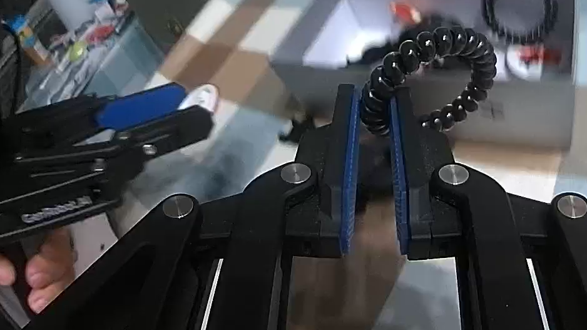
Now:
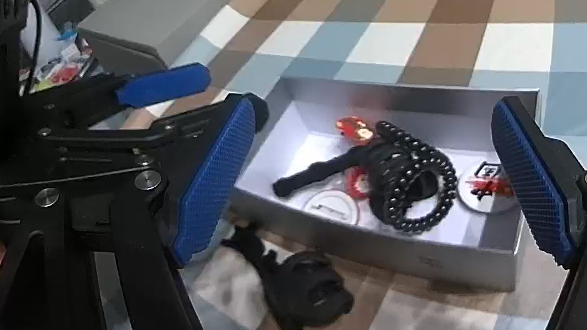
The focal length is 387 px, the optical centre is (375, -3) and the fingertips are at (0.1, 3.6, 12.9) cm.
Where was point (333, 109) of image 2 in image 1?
out of view
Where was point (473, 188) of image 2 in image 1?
[521, 55]
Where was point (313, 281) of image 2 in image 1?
[377, 147]
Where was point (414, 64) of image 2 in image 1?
out of view
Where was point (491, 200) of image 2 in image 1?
[539, 66]
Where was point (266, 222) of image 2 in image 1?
[323, 108]
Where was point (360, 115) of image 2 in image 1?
[411, 0]
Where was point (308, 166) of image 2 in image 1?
[362, 53]
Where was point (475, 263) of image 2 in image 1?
[537, 105]
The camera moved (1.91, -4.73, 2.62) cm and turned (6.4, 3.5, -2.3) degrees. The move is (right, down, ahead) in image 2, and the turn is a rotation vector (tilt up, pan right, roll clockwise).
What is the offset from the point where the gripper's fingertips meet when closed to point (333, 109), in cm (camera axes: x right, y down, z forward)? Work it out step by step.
Match in image 1: out of view, so can't triangulate
Depth by eye ≈ 26.9 cm
Right of the camera ≈ -3.0 cm
Down from the camera ≈ 8.1 cm
Offset = (right, down, depth) - fingertips = (-3.0, 8.1, 26.9) - (0.1, 3.6, 12.9) = (-3.1, 4.5, 14.0) cm
Would the fingertips close on that exact spot? no
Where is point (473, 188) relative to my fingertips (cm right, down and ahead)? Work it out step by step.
Match in image 1: (521, 55)
Lens distortion: too large to triangulate
Depth by eye ≈ 21.0 cm
Right of the camera ≈ 6.0 cm
Down from the camera ≈ 11.6 cm
Offset = (right, down, depth) - fingertips = (6.0, 11.6, 21.0) - (0.1, 3.6, 12.9) = (5.9, 8.0, 8.1) cm
Would the fingertips close on that exact spot? no
